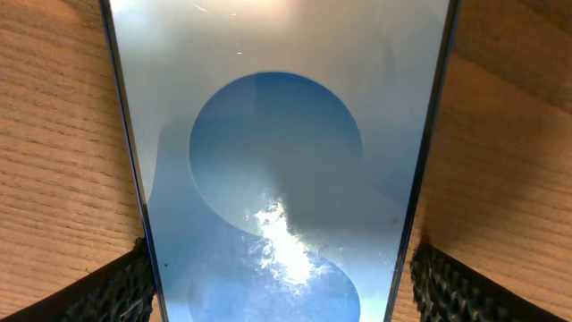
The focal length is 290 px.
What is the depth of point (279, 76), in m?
0.07
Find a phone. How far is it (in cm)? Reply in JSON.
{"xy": [279, 90], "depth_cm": 7.2}
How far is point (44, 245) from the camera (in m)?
0.09
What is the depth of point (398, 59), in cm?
7.0
